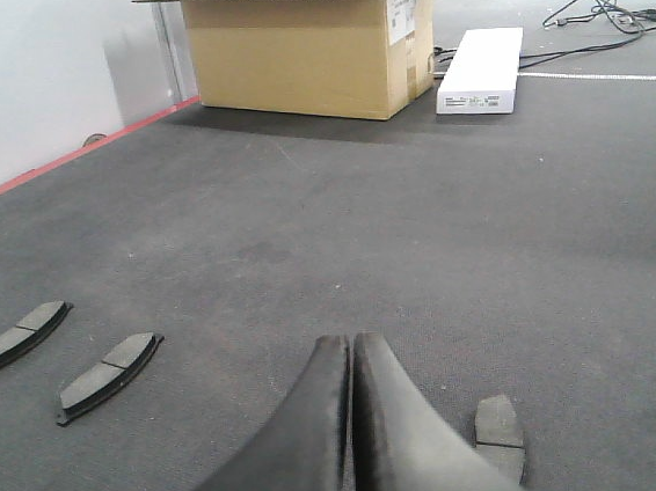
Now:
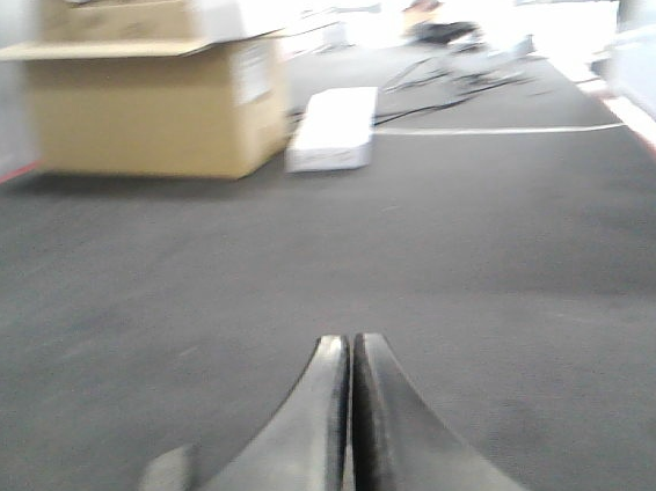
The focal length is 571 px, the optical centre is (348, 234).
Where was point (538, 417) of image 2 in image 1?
out of view
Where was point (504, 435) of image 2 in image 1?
out of view
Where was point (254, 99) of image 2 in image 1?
[402, 39]
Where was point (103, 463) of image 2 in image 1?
[266, 378]
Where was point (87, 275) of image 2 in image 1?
[246, 205]
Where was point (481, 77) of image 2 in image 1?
[654, 13]
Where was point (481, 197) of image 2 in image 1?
[645, 153]
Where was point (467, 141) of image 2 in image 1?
[632, 89]
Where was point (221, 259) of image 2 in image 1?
[367, 201]
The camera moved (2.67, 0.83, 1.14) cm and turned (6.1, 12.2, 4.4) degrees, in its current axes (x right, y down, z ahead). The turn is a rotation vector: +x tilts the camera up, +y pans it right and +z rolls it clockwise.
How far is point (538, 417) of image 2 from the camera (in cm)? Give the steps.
Match in image 1: out of view, so can't triangulate
Depth ≈ 45.8 cm
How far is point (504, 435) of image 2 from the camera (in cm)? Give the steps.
Match in image 1: out of view, so can't triangulate
Depth ≈ 44.2 cm
